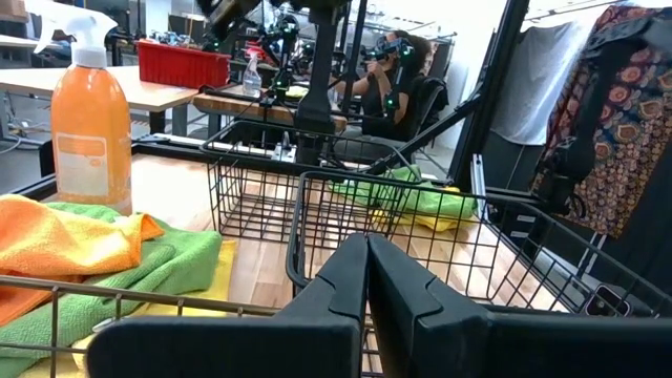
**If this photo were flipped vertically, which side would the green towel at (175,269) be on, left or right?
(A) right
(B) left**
(B) left

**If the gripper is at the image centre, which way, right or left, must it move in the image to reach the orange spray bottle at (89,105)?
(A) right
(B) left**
(B) left

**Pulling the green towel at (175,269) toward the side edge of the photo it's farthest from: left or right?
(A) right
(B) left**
(A) right

